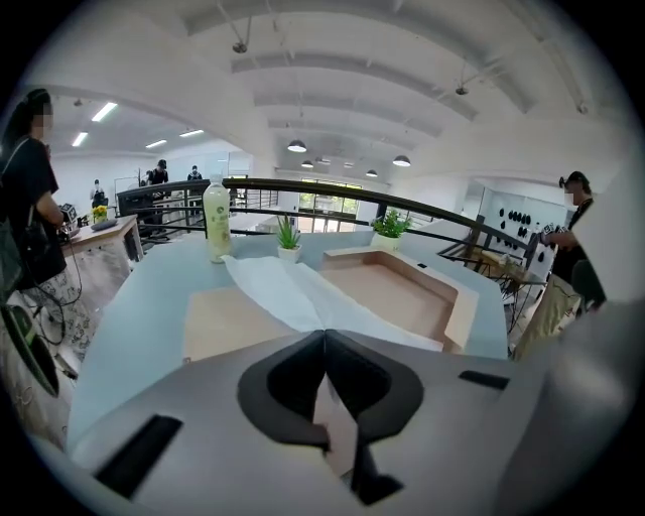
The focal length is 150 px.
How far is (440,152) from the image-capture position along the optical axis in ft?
10.51

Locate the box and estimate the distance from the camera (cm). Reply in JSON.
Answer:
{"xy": [398, 293], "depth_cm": 30.4}

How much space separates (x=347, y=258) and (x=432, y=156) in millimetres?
5434

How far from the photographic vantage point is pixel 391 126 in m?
3.42

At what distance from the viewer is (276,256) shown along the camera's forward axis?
0.43 meters

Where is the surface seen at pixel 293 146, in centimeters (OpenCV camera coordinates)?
(-74.3, -291.5, 347.8)

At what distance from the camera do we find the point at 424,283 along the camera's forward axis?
336mm

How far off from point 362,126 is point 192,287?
18.280ft

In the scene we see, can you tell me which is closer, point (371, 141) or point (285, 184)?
point (285, 184)

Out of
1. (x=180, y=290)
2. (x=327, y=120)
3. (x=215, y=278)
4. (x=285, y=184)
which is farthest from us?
(x=327, y=120)

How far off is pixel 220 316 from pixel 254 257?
0.24 m

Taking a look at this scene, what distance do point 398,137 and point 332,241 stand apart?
5.46m

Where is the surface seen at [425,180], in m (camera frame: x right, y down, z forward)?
(3.281, -2.425, 4.009)

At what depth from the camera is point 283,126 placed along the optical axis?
4129mm

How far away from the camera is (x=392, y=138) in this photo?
3966 mm

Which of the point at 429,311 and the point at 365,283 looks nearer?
the point at 429,311

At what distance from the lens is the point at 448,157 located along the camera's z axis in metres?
2.99

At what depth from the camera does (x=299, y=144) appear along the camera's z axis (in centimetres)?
345.2
